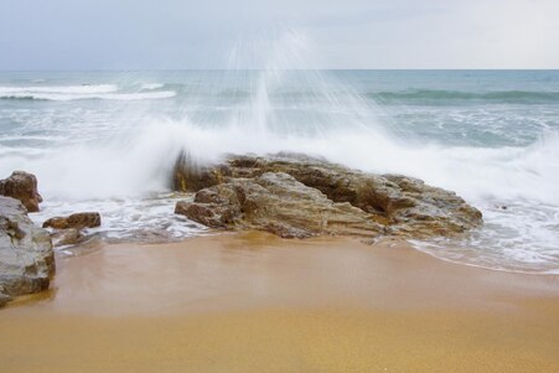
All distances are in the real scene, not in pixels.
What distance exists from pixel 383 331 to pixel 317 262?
147cm

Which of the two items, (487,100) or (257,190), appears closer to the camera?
(257,190)

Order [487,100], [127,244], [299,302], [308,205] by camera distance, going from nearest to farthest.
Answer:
[299,302]
[127,244]
[308,205]
[487,100]

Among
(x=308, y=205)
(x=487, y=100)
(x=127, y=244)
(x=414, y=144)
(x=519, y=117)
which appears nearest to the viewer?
(x=127, y=244)

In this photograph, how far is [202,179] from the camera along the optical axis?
25.3 ft

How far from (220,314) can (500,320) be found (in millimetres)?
1828

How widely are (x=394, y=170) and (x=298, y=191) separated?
322cm

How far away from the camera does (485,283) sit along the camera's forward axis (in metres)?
4.09

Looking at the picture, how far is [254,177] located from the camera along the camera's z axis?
7.18 meters

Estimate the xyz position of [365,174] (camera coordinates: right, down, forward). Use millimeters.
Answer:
(1193, -176, 7018)

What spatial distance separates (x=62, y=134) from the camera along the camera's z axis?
1344cm

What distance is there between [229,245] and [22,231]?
73.4 inches

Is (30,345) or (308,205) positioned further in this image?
(308,205)

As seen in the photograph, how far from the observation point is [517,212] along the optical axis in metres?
6.86

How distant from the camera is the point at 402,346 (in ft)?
9.66

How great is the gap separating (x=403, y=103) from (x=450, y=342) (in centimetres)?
2397

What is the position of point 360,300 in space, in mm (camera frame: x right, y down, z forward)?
(577, 812, 3650)

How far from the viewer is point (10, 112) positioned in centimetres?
2122

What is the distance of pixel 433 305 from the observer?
142 inches

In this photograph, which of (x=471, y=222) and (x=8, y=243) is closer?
(x=8, y=243)

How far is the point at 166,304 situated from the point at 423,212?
353cm

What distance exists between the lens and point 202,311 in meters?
3.42

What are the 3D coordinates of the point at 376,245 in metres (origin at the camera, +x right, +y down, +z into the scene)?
(0.98, 0.60, 5.15)
